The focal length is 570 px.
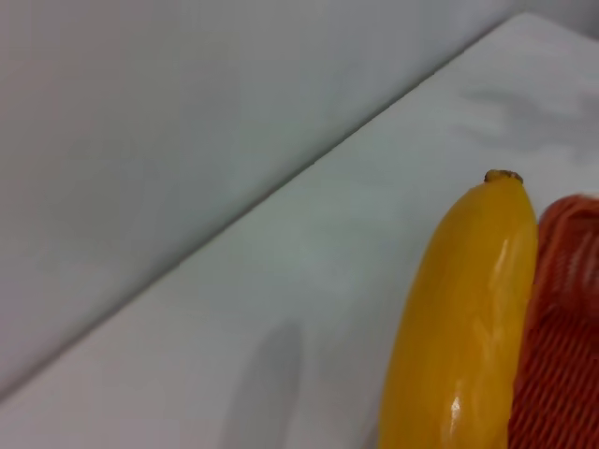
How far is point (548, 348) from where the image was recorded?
43.3 centimetres

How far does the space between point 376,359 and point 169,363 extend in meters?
0.166

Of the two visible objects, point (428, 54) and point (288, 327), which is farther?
point (428, 54)

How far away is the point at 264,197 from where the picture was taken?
0.576 metres

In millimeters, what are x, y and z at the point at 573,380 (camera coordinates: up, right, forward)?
(-111, 203, 417)

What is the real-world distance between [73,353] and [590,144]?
54.3cm

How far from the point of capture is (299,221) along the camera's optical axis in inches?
21.81

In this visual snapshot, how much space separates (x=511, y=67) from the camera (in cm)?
70.2

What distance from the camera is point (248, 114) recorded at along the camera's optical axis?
0.484m

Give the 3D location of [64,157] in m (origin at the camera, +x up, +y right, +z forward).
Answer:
(0.045, -0.147, 0.369)

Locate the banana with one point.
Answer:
(468,319)

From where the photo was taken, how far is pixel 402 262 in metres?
0.526

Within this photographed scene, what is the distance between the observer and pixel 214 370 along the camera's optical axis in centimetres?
45.2

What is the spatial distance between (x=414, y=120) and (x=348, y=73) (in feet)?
0.397

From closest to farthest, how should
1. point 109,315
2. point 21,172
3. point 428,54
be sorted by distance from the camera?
1. point 21,172
2. point 109,315
3. point 428,54

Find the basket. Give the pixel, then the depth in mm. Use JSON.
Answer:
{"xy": [566, 319], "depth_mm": 448}

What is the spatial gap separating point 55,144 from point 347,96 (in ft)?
1.044

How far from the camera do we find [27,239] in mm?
383
